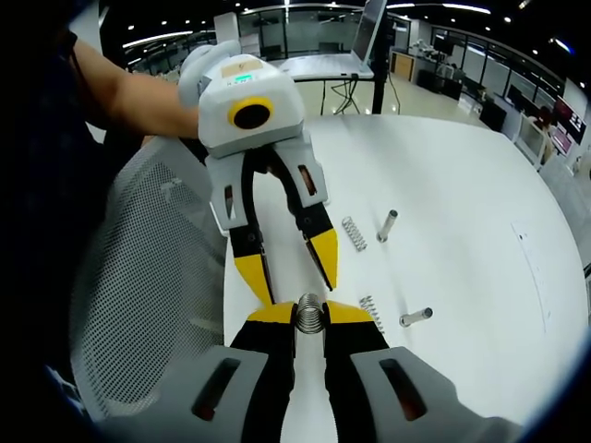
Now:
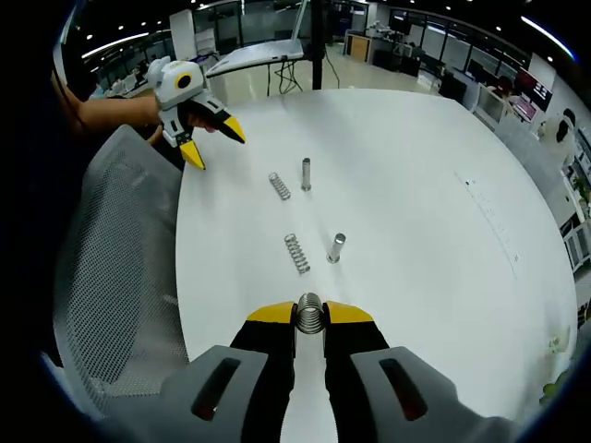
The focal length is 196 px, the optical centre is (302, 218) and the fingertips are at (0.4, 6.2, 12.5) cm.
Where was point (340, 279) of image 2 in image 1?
[408, 341]
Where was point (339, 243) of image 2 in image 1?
[425, 317]
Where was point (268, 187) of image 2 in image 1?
[341, 233]
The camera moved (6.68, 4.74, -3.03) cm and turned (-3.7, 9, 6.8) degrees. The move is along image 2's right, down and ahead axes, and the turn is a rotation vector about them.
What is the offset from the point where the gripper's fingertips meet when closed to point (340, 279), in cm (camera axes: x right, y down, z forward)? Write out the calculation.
Match in image 1: (408, 341)
Lens distortion: too large to triangulate
Estimated depth: about 23.0 cm
Right of the camera: about 4.6 cm
Down from the camera: about 7.5 cm
Offset = (right, down, depth) - fingertips = (4.6, 7.5, 23.0) - (0.4, 6.2, 12.5) = (4.2, 1.3, 10.5) cm
If I closed now, would that point be between the fingertips? no
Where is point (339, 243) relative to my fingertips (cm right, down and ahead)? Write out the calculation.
Match in image 1: (425, 317)
Lens distortion: too large to triangulate
Estimated depth: about 19.8 cm
Right of the camera = (x - centre x) * depth / focal length = (339 - 302) * 19.8 / 196 = 3.7 cm
Down from the camera = (y - centre y) * depth / focal length = (243 - 218) * 19.8 / 196 = 2.5 cm
Offset = (right, down, depth) - fingertips = (3.7, 2.5, 19.8) - (0.4, 6.2, 12.5) = (3.3, -3.7, 7.3) cm
If I closed now, would that point be between the fingertips? no
